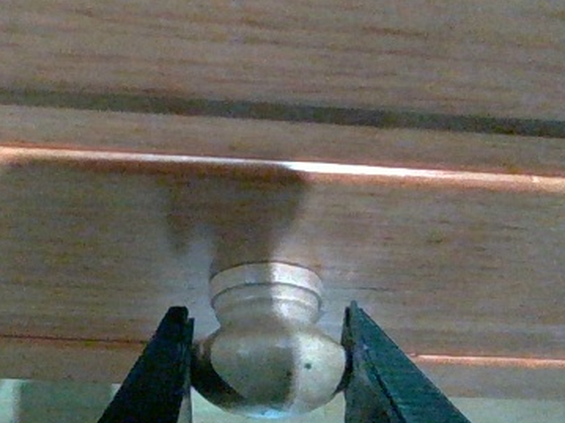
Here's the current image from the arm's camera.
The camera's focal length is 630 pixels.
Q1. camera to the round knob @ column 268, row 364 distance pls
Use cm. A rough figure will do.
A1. 9

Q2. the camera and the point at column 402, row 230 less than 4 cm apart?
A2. No

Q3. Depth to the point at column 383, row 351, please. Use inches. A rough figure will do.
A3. 3

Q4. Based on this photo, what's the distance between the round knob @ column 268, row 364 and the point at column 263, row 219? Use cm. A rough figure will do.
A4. 2

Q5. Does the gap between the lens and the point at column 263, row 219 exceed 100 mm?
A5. No

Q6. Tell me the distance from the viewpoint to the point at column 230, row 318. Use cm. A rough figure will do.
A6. 9

